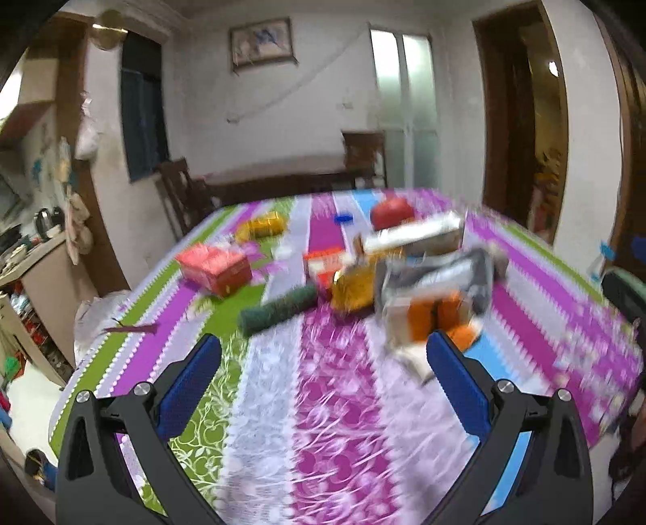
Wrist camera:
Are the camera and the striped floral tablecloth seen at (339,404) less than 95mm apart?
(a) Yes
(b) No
(b) No
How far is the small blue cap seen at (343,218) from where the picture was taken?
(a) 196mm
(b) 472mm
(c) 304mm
(b) 472mm
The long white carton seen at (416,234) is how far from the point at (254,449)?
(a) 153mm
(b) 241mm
(b) 241mm
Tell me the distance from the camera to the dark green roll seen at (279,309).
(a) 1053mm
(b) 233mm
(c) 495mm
(b) 233mm
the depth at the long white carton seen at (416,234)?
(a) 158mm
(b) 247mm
(b) 247mm
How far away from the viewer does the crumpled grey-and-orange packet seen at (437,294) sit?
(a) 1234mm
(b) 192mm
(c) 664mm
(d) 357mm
(b) 192mm
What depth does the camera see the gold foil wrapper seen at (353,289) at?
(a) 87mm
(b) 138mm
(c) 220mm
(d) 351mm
(c) 220mm
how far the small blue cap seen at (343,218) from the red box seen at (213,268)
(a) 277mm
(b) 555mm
(a) 277mm
